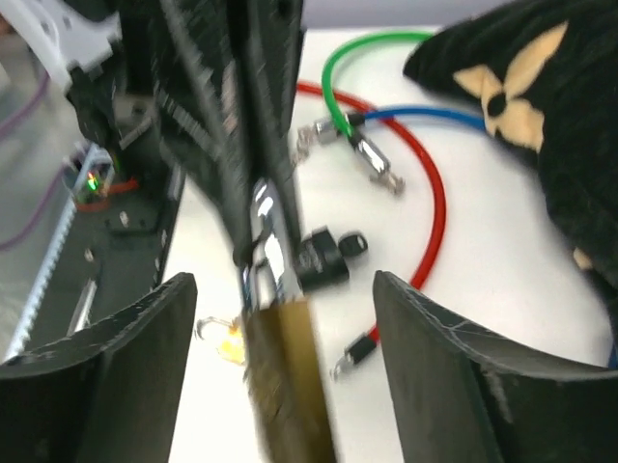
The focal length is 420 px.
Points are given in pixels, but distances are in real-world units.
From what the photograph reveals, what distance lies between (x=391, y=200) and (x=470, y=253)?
0.100 meters

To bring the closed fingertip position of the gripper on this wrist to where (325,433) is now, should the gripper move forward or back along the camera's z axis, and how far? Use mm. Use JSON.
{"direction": "back", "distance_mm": 45}

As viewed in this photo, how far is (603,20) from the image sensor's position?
38.0 cm

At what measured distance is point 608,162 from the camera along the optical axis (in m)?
0.362

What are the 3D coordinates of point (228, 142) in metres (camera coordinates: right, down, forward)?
(-0.025, -0.028, 0.129)

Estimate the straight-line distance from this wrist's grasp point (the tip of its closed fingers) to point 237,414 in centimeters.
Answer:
24.9

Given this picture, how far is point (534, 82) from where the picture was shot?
1.410 ft

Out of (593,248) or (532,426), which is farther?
(593,248)

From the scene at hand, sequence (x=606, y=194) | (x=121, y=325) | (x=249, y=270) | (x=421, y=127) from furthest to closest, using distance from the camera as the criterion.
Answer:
(x=421, y=127) → (x=606, y=194) → (x=249, y=270) → (x=121, y=325)

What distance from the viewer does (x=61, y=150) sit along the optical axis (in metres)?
0.522

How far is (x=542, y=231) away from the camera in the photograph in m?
0.441

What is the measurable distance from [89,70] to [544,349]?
18.69 inches

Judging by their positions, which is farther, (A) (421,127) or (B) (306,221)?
(A) (421,127)

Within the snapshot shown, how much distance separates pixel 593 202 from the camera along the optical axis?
37.0 cm

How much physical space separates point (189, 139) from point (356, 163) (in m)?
0.352

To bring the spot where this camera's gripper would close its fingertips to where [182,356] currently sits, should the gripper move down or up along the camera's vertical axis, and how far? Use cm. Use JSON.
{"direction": "down", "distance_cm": 2.1}

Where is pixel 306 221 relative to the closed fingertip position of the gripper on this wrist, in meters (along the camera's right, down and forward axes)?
(0.005, -0.028, 0.306)

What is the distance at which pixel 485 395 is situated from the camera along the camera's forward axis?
6.8 centimetres

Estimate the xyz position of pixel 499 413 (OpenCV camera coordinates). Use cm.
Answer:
(2.8, 2.7, 6.3)

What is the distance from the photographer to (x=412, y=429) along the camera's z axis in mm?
107

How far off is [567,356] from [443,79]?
0.339 m

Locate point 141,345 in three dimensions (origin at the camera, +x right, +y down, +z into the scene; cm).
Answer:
(-3.8, 2.6, 9.2)

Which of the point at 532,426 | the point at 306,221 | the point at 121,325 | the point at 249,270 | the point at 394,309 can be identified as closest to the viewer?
the point at 532,426

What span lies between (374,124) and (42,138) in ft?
1.431

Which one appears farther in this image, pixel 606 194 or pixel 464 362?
pixel 606 194

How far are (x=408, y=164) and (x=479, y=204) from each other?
0.299ft

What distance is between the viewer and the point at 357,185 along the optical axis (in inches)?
18.89
